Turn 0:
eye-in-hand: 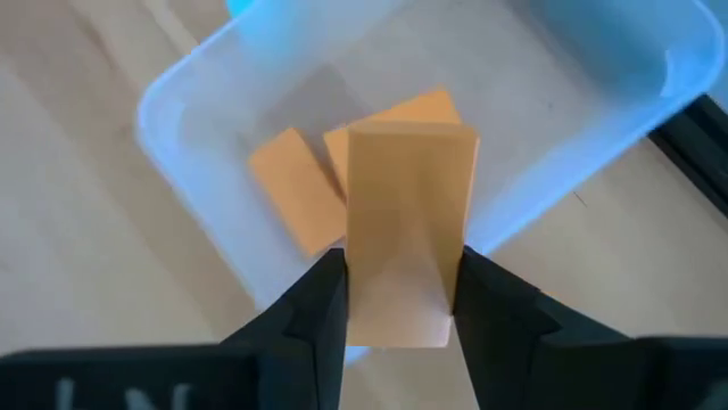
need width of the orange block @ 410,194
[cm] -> 2.8 cm
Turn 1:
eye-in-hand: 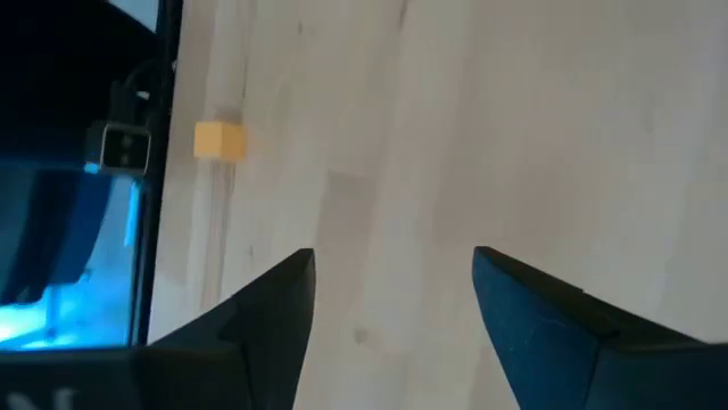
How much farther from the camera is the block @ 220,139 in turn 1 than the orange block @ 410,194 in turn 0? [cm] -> 22.8 cm
